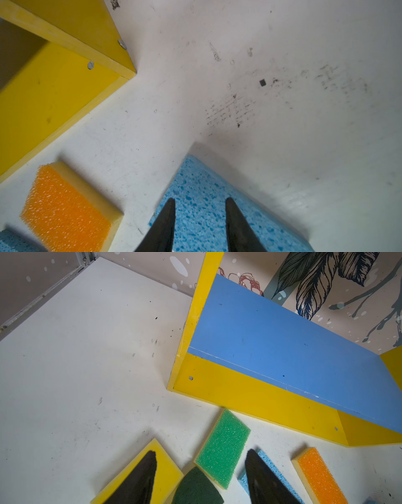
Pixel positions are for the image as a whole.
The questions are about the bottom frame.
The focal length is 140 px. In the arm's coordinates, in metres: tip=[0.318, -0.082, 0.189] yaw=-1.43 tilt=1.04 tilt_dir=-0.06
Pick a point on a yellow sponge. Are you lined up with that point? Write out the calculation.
Yellow sponge: pixel (167, 467)
Going straight down, the gripper lands at: (166, 462)
Gap right in the image ~ 0.002 m
Gap up in the image ~ -0.006 m
Image right, in the arm's axes = (cos(yaw), sin(yaw)) = (cos(-1.43), sin(-1.43)) = (0.140, -0.990)
Image up, in the arm's axes = (-sin(yaw), cos(yaw)) = (0.990, 0.140)
Move = gap right * image right + gap up * image up = 0.002 * (0.140, -0.990) + (-0.006) * (0.990, 0.140) = (-0.006, -0.003) m
New position = tip + move = (0.318, -0.082) + (-0.006, -0.003) = (0.312, -0.085) m
Distance to move = sqrt((-0.006)**2 + (-0.003)**2) = 0.007 m
Lined up (within 0.02 m)? 0.007 < 0.02, so yes
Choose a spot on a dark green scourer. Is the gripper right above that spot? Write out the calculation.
Dark green scourer: pixel (196, 487)
Going straight down, the gripper lands at: (166, 462)
Gap right in the image ~ 0.049 m
Gap up in the image ~ -0.032 m
Image right, in the arm's axes = (cos(yaw), sin(yaw)) = (cos(-1.43), sin(-1.43)) = (0.140, -0.990)
Image up, in the arm's axes = (-sin(yaw), cos(yaw)) = (0.990, 0.140)
Move = gap right * image right + gap up * image up = 0.049 * (0.140, -0.990) + (-0.032) * (0.990, 0.140) = (-0.025, -0.053) m
New position = tip + move = (0.318, -0.082) + (-0.025, -0.053) = (0.293, -0.135) m
Distance to move = sqrt((-0.025)**2 + (-0.053)**2) = 0.059 m
Lined up (within 0.02 m)? 0.059 >= 0.02, so no
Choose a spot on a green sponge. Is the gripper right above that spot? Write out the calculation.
Green sponge: pixel (224, 446)
Going straight down, the gripper lands at: (166, 462)
Gap right in the image ~ 0.104 m
Gap up in the image ~ 0.024 m
Image right, in the arm's axes = (cos(yaw), sin(yaw)) = (cos(-1.43), sin(-1.43)) = (0.140, -0.990)
Image up, in the arm's axes = (-sin(yaw), cos(yaw)) = (0.990, 0.140)
Move = gap right * image right + gap up * image up = 0.104 * (0.140, -0.990) + 0.024 * (0.990, 0.140) = (0.038, -0.100) m
New position = tip + move = (0.318, -0.082) + (0.038, -0.100) = (0.356, -0.182) m
Distance to move = sqrt(0.038**2 + (-0.100)**2) = 0.107 m
Lined up (within 0.02 m)? 0.107 >= 0.02, so no
